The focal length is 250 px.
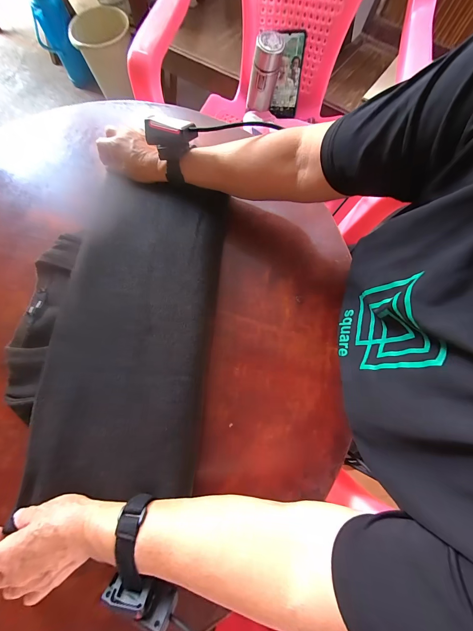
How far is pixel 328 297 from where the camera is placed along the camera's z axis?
1.210ft

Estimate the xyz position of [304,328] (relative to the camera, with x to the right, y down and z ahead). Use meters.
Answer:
(0.096, 0.017, 0.358)

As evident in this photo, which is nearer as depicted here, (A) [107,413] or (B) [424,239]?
(B) [424,239]

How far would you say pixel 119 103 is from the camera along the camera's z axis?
454 mm

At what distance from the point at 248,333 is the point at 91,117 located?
1.626ft

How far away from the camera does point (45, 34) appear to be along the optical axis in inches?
35.47

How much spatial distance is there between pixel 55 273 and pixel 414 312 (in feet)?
1.481

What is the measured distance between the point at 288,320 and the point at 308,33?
698mm

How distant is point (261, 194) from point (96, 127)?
1.185 feet

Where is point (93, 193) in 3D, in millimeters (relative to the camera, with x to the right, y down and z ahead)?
(-241, -205, 409)

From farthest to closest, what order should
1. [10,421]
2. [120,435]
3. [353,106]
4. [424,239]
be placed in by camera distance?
1. [353,106]
2. [10,421]
3. [120,435]
4. [424,239]

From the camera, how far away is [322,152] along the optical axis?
26.7 cm

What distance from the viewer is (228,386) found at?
1.088 ft

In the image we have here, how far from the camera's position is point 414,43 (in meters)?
0.474

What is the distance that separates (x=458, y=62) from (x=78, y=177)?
50.2cm

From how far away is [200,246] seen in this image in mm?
357

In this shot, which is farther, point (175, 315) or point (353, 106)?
point (353, 106)

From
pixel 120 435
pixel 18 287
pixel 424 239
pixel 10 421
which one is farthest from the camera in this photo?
pixel 18 287

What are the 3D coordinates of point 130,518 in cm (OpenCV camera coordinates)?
(-10.6, 20.1, 25.0)

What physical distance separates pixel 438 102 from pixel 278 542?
0.363 metres

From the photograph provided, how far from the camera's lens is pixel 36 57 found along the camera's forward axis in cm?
108.7

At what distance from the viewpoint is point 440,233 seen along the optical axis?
190 millimetres

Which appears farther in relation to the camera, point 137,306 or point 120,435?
point 137,306
